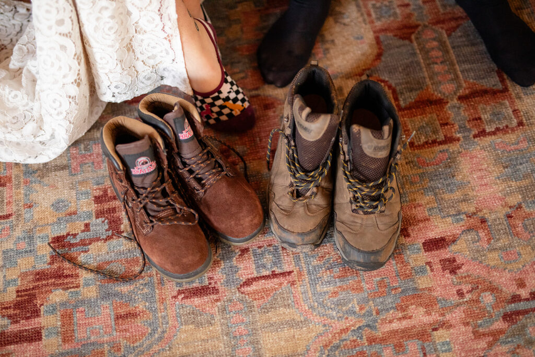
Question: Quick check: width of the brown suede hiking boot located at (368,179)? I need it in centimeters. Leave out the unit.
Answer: 9.1

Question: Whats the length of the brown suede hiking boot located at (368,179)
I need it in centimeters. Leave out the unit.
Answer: 28.0

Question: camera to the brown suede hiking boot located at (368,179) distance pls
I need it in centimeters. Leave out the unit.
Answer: 74.9

